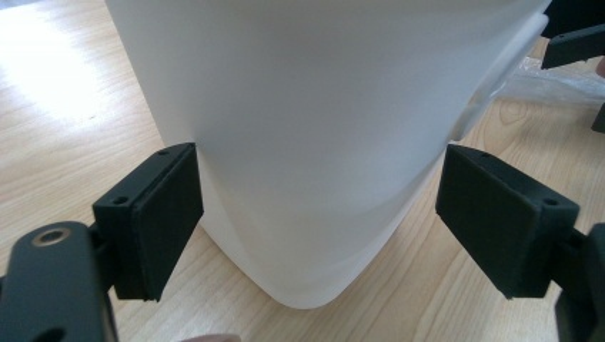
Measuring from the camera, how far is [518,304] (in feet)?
0.538

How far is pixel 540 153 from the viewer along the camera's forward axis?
0.247 m

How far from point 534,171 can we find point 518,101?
9.7cm

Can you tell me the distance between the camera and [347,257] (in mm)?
125

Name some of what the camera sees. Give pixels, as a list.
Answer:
- bin (314, 143)

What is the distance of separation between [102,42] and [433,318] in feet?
1.236

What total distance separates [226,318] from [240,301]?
1.0cm

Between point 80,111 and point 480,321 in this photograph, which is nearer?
point 480,321

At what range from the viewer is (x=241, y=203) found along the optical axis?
105 millimetres

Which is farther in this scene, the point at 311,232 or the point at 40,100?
the point at 40,100

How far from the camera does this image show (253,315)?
0.151 metres

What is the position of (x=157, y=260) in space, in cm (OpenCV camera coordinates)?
(-3.6, 2.2, 7.6)

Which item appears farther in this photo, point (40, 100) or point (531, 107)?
point (531, 107)

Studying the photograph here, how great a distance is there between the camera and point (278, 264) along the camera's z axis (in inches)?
5.34

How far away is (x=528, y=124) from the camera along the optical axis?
27.2 centimetres

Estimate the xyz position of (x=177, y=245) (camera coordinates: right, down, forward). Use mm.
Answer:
(-35, 21, 87)

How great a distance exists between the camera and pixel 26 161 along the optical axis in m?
0.204

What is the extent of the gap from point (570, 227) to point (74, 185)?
9.43 inches
